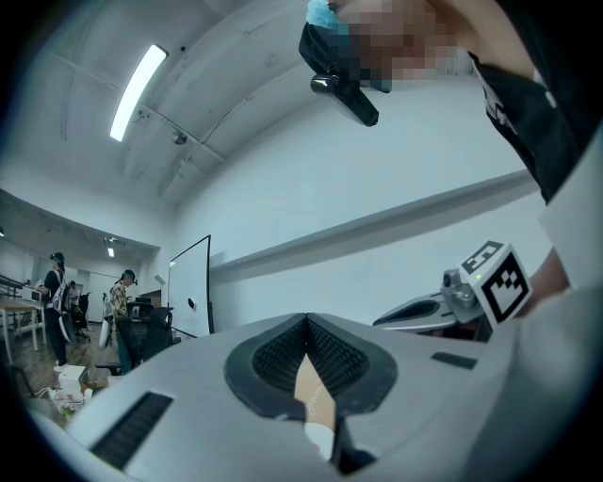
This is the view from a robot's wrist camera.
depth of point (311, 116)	1.22 metres
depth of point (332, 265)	0.93 metres
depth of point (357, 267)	0.85 metres
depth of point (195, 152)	1.56 metres
